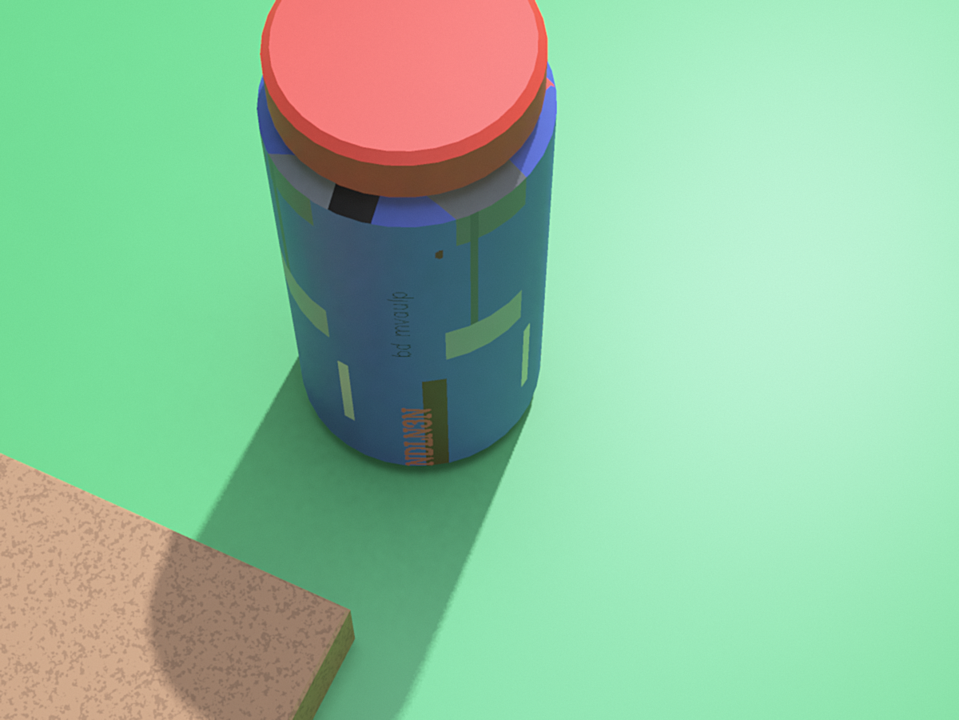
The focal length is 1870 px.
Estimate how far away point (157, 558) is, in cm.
44.3
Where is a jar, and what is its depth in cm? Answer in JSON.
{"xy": [411, 213], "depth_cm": 37.2}
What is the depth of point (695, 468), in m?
0.478
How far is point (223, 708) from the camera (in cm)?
42.6
